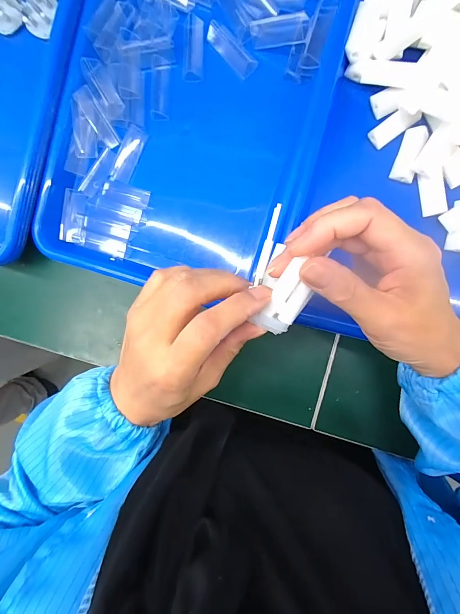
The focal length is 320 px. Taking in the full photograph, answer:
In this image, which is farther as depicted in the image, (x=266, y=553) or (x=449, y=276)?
(x=449, y=276)

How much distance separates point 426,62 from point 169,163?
9.79 inches

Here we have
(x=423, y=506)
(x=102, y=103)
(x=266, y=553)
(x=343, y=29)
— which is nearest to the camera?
(x=266, y=553)

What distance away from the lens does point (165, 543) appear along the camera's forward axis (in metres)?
0.160

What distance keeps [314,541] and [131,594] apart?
0.098 m

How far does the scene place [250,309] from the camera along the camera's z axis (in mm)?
184

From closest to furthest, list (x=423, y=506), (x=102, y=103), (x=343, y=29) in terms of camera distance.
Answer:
(x=423, y=506) → (x=343, y=29) → (x=102, y=103)

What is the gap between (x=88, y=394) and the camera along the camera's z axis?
238mm

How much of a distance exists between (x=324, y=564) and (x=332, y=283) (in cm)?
14.9

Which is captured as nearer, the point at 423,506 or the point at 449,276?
the point at 423,506

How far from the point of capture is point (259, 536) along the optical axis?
0.175m

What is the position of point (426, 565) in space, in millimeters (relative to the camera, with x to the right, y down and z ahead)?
(102, 134, 165)

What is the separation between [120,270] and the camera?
1.105 ft

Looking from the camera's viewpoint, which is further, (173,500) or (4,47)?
(4,47)

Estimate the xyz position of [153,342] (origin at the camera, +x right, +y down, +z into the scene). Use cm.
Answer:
(-4.6, 2.1, 19.3)

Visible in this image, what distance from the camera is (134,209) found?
34.0 centimetres

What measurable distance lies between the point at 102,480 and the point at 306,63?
0.392m

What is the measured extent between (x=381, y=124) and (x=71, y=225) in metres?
0.320

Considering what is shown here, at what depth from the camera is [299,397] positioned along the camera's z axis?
33.2 centimetres

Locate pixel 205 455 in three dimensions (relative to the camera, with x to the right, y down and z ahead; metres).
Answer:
(-0.017, 0.099, 0.213)

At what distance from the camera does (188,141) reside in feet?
1.090

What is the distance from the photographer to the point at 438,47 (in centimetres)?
26.8

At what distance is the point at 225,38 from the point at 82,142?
17.4 centimetres
